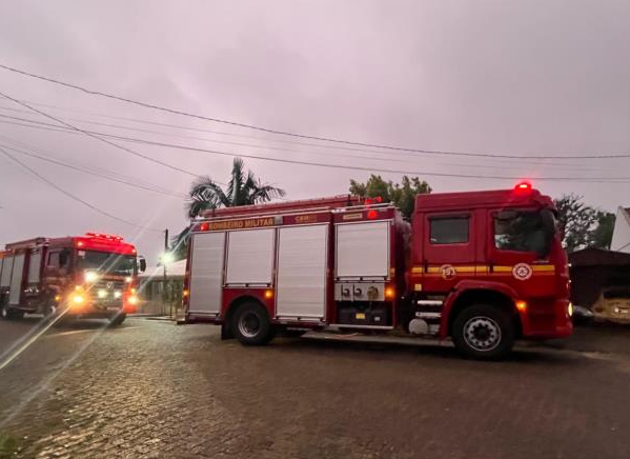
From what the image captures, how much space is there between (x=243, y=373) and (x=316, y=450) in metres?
3.96

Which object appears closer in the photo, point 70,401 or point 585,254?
point 70,401

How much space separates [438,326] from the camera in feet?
32.7

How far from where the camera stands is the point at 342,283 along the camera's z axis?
10963mm

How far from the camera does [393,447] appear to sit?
4724 millimetres

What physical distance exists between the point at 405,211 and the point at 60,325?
50.9 feet

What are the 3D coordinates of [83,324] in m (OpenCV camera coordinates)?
(-8.56, 3.53, 18.59)

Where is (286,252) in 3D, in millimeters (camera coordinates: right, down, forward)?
(-653, 519, 11710)

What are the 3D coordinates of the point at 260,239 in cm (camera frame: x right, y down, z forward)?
(-130, 24, 1214)

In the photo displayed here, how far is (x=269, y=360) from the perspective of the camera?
9.83 metres

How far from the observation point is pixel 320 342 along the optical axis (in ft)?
42.7

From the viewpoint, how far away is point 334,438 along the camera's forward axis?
16.3 ft

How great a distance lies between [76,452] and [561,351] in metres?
10.7

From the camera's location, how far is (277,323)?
38.2ft

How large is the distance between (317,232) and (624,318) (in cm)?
1104

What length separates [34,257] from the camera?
19.7 metres

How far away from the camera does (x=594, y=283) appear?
18.7 metres

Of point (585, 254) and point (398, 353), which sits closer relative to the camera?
point (398, 353)

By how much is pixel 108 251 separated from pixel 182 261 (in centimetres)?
1221

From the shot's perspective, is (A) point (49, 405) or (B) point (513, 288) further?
(B) point (513, 288)

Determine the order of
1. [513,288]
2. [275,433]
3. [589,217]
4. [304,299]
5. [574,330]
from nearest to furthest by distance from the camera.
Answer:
[275,433], [513,288], [304,299], [574,330], [589,217]

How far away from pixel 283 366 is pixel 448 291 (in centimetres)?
344

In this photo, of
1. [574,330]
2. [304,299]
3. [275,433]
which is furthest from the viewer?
[574,330]
